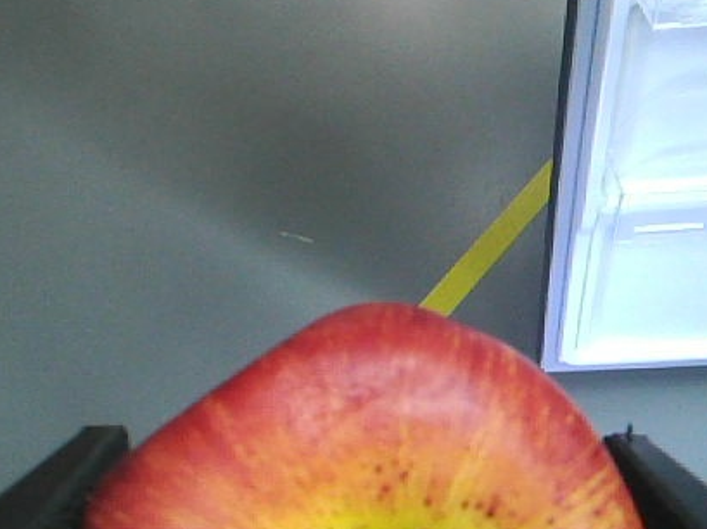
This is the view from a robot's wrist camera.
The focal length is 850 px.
How far back from the lens is the spot at (56, 177)? Use a full sentence.
=> Along the camera's viewing axis, the spot at (56, 177) is 1.76 m out.
The spot at (400, 111) closer than the spot at (528, 258)? Return a boolean.
=> False
Is the spot at (147, 502) less than 0.051 m away from where the picture was taken? Return a boolean.
=> False
Compare the depth of the spot at (427, 362) and the spot at (664, 403); which is closer to the camera? Use a full sentence.
=> Out of the spot at (427, 362) and the spot at (664, 403), closest to the camera is the spot at (427, 362).
Please tell me the depth of the spot at (168, 400) as seen from the camera. Use a full sentence.
=> In this image, the depth of the spot at (168, 400) is roughly 1.36 m.
